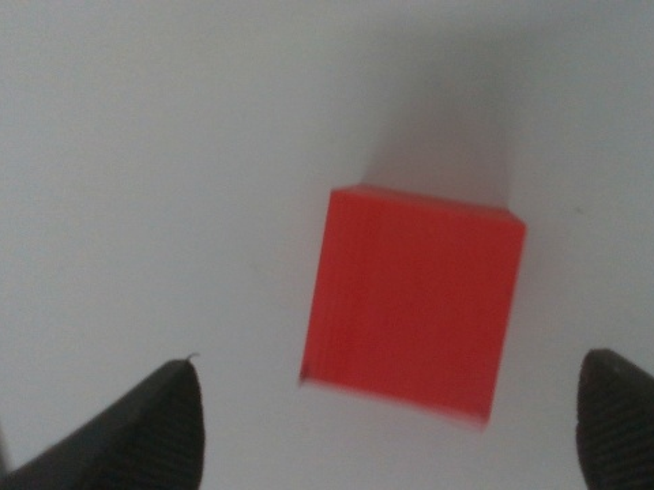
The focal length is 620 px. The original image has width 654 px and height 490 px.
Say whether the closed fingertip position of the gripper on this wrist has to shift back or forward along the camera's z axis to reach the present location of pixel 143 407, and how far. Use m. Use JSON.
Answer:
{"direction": "back", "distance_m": 0.020}

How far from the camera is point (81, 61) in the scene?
0.711 ft

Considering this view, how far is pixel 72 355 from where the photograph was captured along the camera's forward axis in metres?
0.234

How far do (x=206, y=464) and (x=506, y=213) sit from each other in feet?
0.461

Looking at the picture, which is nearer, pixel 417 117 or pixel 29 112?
pixel 417 117

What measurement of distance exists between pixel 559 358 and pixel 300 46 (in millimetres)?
132

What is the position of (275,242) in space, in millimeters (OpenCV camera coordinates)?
(-17, -1, 212)

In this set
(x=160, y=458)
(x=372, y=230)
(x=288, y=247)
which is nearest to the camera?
(x=160, y=458)

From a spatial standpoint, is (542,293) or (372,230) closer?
(372,230)

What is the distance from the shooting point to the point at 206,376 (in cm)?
22.5

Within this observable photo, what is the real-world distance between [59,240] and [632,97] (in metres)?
0.198

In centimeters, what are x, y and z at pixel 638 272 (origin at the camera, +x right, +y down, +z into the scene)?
(9.8, 0.9, 18.9)

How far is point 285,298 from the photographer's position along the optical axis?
21.5 centimetres

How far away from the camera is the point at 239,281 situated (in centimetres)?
21.7

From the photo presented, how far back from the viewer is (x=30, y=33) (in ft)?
0.718

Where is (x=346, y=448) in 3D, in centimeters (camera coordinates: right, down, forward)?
(0.7, 7.2, 21.8)

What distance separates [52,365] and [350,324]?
0.438 feet

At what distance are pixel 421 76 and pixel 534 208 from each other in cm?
5.5

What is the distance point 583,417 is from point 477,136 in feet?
0.342

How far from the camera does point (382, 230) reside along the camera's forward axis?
0.157 meters

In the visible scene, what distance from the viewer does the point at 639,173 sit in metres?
0.185

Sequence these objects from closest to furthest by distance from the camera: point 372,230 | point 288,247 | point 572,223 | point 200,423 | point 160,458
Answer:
1. point 160,458
2. point 200,423
3. point 372,230
4. point 572,223
5. point 288,247

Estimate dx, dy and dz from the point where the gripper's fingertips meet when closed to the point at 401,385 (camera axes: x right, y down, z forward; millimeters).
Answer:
(7, 5, 39)

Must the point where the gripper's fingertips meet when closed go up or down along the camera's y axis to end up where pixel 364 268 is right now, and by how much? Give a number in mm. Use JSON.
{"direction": "up", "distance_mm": 25}

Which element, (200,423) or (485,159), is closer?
(200,423)

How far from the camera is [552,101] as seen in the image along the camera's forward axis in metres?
0.188

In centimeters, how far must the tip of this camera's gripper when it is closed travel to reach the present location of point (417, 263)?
4.6
